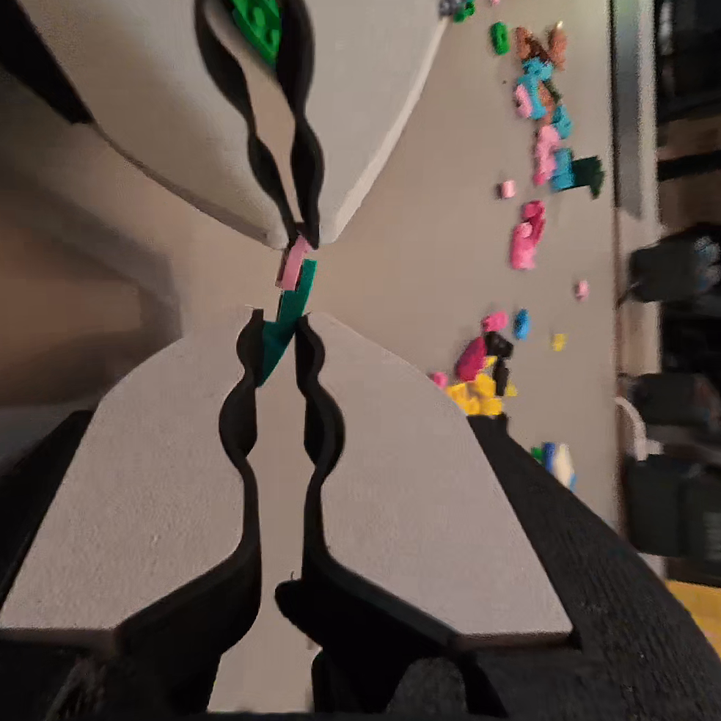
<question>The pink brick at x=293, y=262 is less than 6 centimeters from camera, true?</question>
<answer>nope</answer>
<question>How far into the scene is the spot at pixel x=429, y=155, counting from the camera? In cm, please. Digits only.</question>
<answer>25.4</answer>
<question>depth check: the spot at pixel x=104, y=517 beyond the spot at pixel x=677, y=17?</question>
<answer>nope</answer>
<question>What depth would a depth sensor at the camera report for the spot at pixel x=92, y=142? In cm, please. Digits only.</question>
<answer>12.5</answer>
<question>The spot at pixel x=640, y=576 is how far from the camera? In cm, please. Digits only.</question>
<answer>7.5</answer>
